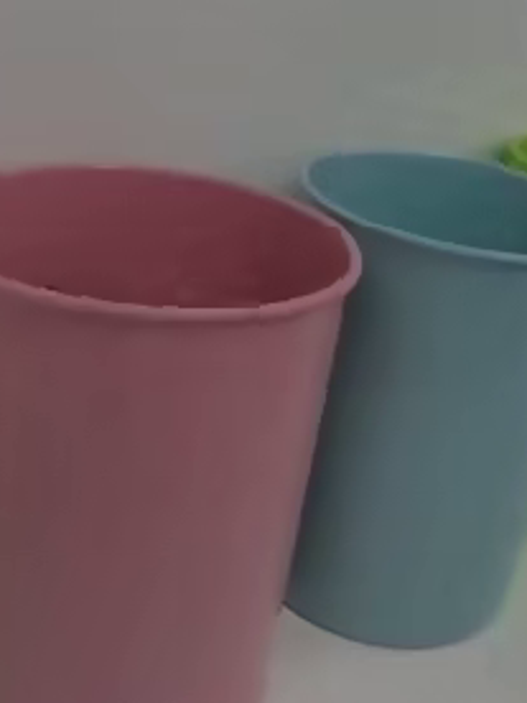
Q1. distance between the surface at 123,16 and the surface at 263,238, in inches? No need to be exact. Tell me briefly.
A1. About 5 in.

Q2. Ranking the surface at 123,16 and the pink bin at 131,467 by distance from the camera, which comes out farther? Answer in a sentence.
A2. The surface at 123,16 is the more distant one.

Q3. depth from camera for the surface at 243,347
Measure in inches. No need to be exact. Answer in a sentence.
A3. It's roughly 13 in from the lens.

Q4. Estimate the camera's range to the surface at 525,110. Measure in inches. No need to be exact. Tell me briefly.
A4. Roughly 25 in.

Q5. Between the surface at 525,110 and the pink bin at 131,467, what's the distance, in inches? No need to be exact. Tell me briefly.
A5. Around 16 in, point to point.

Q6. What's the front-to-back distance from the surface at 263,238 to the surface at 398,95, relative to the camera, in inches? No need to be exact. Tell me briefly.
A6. Something like 4 in.

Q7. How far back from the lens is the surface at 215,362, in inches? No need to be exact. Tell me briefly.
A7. Somewhere near 13 in.

